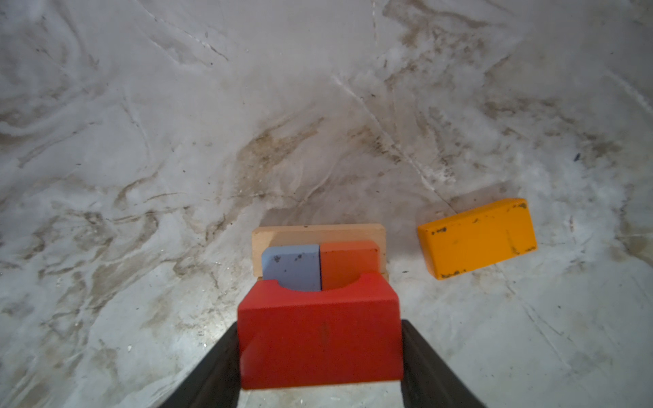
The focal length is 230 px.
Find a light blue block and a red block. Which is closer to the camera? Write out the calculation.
Light blue block: pixel (291, 264), depth ≈ 11.3 cm
Red block: pixel (314, 337), depth ≈ 8.4 cm
Comparison: 8.4 < 11.3
Closer to the camera: red block
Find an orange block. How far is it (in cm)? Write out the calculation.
Pixel: (350, 258)
Opposite edges: (320, 266), (379, 262)
Size in the image = √((379 − 320)² + (266 − 262)²) = 59 px
Physical size ≈ 2.9 cm
Depth = focal length × physical size / size in the image = 230 × 2.9 / 59 = 11.3 cm
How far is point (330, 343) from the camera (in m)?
0.084
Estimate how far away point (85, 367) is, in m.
0.149
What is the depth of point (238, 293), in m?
0.145
